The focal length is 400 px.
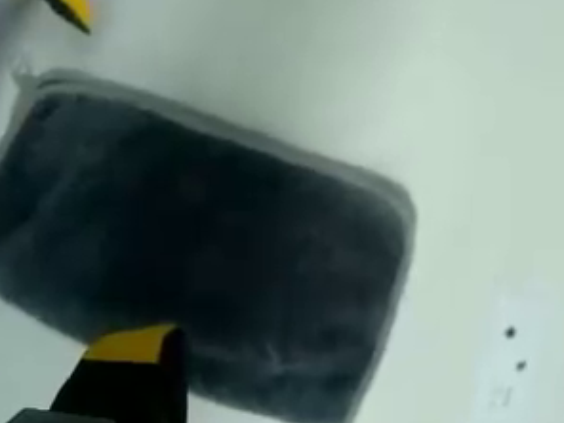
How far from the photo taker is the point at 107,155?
0.271m

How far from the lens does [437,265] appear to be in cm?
29.2

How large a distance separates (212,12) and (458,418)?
39.6 cm

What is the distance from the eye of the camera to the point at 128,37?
1.023 ft

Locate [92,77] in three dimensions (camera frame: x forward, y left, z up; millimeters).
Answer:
(304, 166, 105)

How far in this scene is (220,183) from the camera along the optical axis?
0.271 meters

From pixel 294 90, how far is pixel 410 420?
0.277 m

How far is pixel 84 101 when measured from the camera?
0.274 meters

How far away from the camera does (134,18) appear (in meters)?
0.314

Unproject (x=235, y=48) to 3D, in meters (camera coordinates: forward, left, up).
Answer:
(0.310, 0.042, 0.130)

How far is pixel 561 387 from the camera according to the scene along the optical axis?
27.9cm

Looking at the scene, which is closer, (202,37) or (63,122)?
(63,122)

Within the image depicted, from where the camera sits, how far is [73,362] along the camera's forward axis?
28.8 centimetres

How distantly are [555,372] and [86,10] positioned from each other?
1.607 feet

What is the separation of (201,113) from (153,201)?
78 mm

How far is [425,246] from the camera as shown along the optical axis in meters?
0.294

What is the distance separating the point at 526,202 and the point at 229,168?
241mm

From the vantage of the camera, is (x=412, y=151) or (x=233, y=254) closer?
(x=233, y=254)

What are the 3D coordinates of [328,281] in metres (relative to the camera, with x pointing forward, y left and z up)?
(0.264, -0.030, -0.046)

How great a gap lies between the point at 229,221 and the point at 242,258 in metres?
0.025
